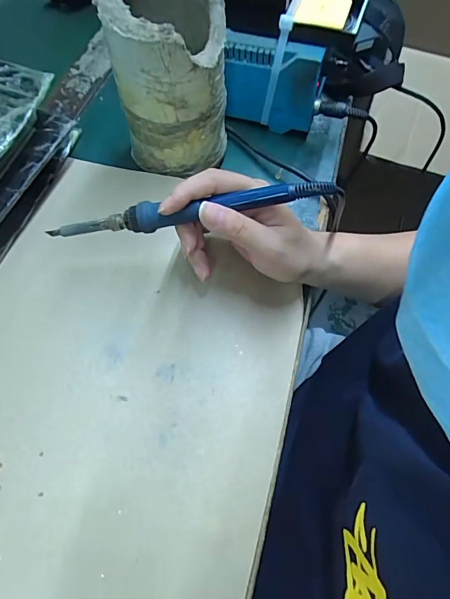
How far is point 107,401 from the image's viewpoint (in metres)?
0.304

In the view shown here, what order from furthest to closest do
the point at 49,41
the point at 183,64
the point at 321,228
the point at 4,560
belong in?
the point at 49,41 > the point at 321,228 > the point at 183,64 > the point at 4,560

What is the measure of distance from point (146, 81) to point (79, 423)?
26.7cm

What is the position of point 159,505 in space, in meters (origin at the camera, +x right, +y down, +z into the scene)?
(-0.045, 0.142, 0.276)

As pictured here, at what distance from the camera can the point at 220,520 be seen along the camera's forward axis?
272mm

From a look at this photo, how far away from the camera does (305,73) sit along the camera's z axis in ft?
1.255

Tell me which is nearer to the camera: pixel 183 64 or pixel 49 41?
pixel 183 64

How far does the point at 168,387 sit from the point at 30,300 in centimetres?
14.4

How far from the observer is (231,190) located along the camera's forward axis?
0.273 m

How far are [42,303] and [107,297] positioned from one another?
0.055 metres

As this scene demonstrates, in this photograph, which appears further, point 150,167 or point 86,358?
point 150,167

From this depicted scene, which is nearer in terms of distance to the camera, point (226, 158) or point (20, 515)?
point (20, 515)

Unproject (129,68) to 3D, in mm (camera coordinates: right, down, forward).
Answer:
(-74, -178, 297)

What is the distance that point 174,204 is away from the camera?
26.5 centimetres

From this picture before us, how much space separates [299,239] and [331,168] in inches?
7.06

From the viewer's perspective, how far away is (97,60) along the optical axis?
1.573 feet

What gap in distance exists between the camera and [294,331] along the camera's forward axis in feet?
1.108

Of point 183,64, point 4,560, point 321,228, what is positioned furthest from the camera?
point 321,228

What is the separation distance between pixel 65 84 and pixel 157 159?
0.621 feet

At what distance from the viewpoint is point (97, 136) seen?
16.70 inches

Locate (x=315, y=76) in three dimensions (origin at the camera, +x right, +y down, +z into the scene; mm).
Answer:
(90, -222, 383)

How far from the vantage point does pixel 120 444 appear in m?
0.291

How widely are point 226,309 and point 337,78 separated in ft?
1.077
